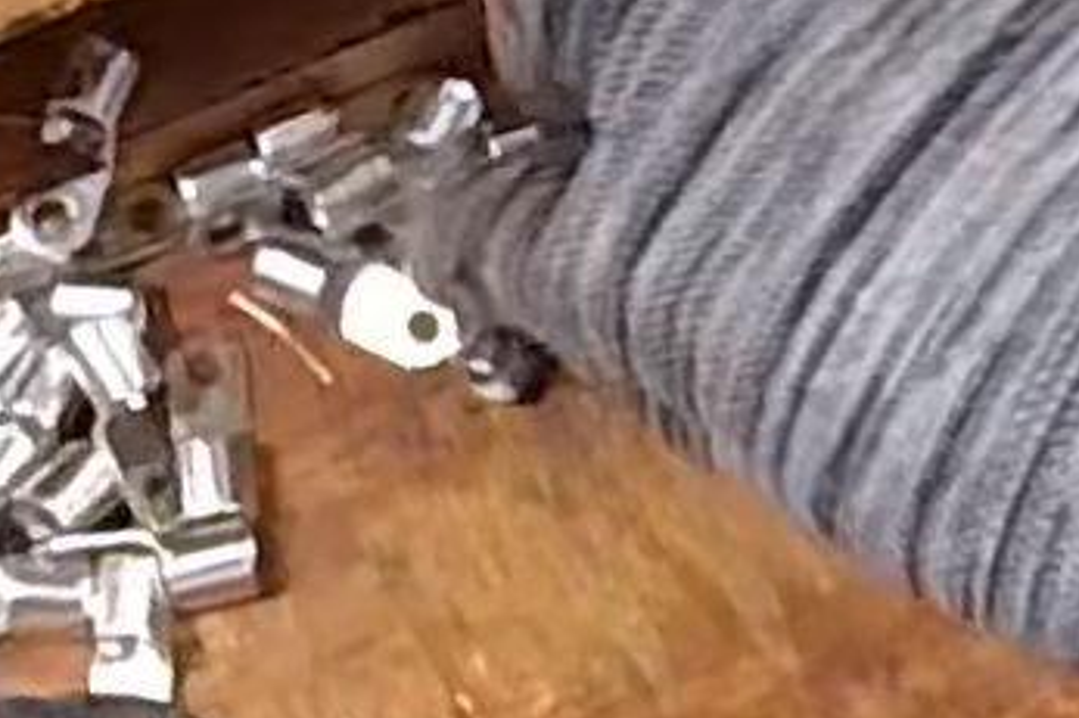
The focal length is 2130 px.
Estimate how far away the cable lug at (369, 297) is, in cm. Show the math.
Endpoints: (259, 241), (458, 360)
Physical size: about 3.5 cm
Size in the image = sqrt((458 - 259)^2 + (360 - 241)^2) = 232 px
Depth = focal length * physical size / size in the image = 2130 * 3.5 / 232 = 32.1 cm
